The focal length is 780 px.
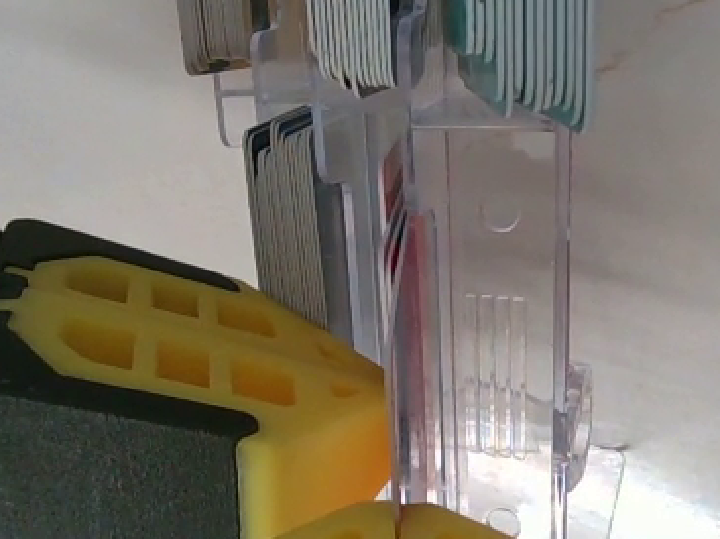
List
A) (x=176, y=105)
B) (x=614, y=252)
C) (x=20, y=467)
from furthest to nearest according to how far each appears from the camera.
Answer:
(x=176, y=105), (x=614, y=252), (x=20, y=467)

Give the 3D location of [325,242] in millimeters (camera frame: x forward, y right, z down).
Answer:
(139, -6, -5)

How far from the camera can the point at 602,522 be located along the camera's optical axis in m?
0.214

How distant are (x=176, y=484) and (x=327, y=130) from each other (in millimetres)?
64

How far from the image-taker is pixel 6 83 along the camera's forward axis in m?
0.259

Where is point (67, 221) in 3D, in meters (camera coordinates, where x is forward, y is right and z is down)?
(0.265, -0.099, -0.016)

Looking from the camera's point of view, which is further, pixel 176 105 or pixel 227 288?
pixel 176 105

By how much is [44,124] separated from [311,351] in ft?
0.557

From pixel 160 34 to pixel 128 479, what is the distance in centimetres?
16.5

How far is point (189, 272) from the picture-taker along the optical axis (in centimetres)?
13.9

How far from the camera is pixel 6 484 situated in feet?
0.311

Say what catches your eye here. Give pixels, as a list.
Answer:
- cream-and-red card (396, 237)
- rack (504, 343)

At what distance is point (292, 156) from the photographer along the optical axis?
0.441 feet

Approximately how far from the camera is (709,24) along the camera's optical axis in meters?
0.168

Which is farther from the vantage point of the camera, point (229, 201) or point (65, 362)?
point (229, 201)

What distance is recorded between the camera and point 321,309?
141mm

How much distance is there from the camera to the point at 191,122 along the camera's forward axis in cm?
23.3

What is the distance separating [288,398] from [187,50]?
8.4 cm
